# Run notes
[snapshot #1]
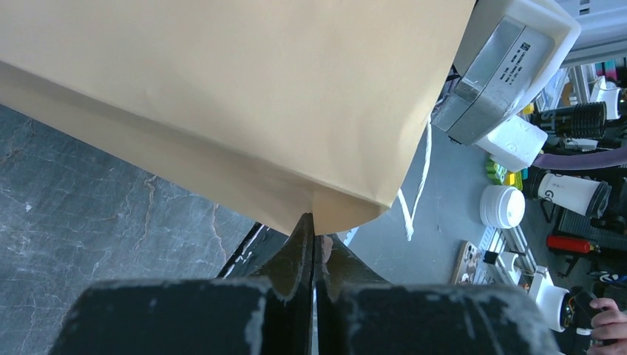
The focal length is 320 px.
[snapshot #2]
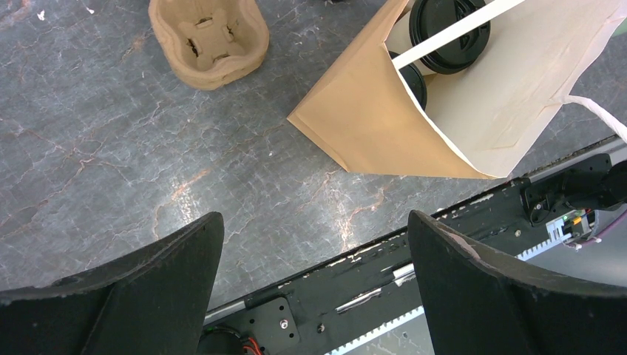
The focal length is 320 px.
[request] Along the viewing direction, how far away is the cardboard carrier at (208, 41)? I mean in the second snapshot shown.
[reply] about 14.2 in
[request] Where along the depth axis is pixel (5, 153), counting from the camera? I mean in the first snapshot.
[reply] about 8.7 in
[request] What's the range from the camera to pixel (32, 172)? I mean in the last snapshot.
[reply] about 13.6 in
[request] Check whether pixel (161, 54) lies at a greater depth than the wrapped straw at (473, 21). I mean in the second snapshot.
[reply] yes
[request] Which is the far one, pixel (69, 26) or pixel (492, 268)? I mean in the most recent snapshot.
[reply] pixel (69, 26)
